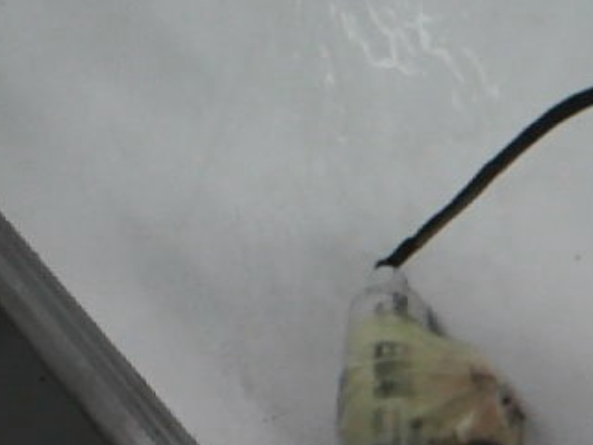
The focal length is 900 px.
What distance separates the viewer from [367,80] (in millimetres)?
187

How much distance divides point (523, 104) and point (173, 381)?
11.1 centimetres

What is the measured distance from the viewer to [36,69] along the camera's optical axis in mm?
254

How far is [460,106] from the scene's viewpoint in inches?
6.86

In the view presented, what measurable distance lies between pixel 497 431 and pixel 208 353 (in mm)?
107

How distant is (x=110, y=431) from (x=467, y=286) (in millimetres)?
110

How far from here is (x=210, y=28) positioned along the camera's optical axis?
214 millimetres

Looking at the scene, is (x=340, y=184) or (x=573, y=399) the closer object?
(x=573, y=399)

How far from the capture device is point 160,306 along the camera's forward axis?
227 mm

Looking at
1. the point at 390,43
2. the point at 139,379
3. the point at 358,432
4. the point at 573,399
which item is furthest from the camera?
the point at 139,379

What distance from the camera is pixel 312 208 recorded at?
0.197m

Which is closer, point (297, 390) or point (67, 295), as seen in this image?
point (297, 390)

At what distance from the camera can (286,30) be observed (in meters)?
0.200

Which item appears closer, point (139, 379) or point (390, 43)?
point (390, 43)

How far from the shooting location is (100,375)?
0.241 meters

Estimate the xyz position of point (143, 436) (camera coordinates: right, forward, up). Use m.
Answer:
(-0.038, 0.231, -0.054)

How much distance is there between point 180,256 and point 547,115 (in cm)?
9.8

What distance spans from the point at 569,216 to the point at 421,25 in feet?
0.159

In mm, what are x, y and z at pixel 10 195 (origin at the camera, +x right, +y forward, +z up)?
(-78, 263, 7)

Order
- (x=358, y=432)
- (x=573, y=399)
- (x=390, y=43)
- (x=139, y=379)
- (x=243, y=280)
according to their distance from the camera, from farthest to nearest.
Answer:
(x=139, y=379) → (x=243, y=280) → (x=390, y=43) → (x=573, y=399) → (x=358, y=432)

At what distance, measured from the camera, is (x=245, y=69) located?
0.680 feet

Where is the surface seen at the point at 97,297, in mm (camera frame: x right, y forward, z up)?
(-51, 242, -20)
